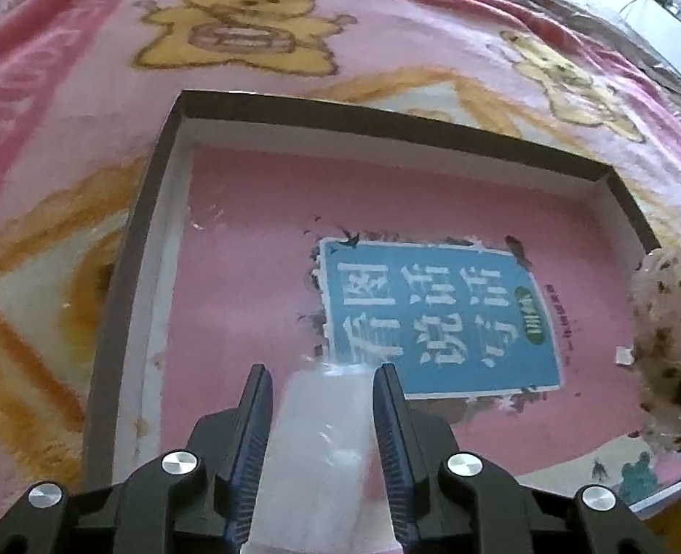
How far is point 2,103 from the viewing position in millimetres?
228

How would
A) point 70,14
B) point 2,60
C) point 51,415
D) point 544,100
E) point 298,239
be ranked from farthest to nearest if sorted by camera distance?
point 544,100 > point 70,14 > point 2,60 > point 298,239 > point 51,415

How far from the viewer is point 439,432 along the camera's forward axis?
0.09m

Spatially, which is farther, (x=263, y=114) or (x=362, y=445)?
(x=263, y=114)

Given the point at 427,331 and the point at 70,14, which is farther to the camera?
the point at 70,14

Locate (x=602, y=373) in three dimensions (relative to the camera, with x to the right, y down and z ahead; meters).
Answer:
(0.146, 0.054, 0.215)

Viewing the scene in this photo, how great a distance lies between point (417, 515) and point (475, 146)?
240 millimetres

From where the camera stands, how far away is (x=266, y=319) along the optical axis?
0.621 feet

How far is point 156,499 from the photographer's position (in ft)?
0.21

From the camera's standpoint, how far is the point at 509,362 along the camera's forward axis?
0.20m

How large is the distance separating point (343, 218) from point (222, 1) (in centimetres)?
28.8

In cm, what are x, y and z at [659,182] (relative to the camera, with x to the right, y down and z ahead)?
(34.0, -9.9, 38.1)

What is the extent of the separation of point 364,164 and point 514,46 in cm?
36.2

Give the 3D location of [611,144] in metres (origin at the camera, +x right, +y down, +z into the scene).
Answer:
(0.284, -0.136, 0.392)

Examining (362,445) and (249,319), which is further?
(249,319)

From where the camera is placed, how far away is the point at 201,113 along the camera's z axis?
22.2cm

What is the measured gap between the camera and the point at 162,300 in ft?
0.59

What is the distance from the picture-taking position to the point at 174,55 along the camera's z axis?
0.959 feet

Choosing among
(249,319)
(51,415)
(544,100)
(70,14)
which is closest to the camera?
(51,415)

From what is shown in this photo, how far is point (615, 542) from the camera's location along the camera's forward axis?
54 millimetres

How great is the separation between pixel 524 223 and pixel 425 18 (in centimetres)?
30.8

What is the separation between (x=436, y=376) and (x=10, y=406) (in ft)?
0.60

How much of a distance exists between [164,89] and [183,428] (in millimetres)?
223
